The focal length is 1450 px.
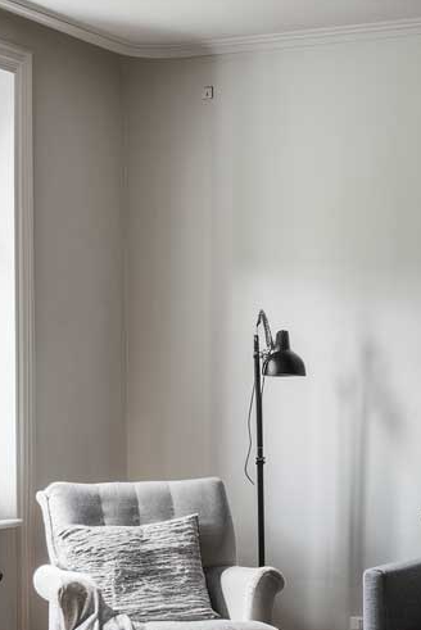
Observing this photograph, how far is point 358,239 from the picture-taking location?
6.11 meters

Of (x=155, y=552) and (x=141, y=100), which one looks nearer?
(x=155, y=552)

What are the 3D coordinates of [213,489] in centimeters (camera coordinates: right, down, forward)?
(1, 67, 560)

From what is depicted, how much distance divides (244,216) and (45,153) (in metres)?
0.90

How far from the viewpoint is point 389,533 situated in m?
5.96

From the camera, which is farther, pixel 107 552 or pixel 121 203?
pixel 121 203

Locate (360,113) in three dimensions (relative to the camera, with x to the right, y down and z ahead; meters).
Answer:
(0.63, -0.84, 6.14)

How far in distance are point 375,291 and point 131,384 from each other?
4.08ft

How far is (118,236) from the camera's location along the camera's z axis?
6.59 metres

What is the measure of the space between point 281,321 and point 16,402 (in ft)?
3.97

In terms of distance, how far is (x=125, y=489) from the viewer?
5521mm

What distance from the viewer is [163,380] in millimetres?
6519

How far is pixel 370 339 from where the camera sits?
239 inches

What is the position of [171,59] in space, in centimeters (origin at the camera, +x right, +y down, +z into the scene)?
(-17, -113, 655)

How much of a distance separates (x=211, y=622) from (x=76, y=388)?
1.65 metres

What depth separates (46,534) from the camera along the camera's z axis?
210 inches

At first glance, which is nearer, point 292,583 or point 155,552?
point 155,552

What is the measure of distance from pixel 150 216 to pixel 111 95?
56 centimetres

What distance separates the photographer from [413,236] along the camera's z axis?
19.7ft

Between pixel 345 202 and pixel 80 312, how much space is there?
48.4 inches

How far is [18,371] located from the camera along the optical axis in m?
5.88
